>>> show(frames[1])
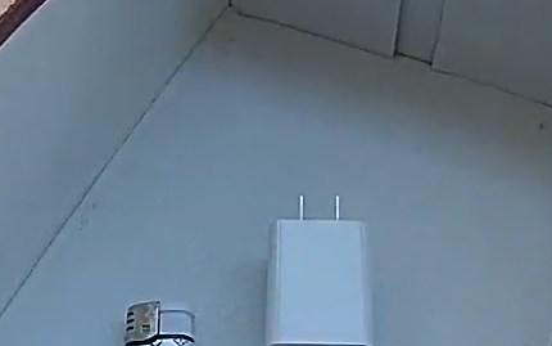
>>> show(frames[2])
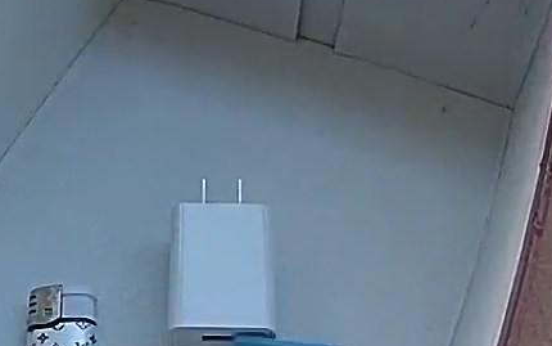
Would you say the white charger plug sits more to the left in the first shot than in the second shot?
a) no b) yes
a
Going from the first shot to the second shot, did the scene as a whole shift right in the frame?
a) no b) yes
a
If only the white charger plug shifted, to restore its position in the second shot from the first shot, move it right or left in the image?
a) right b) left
b
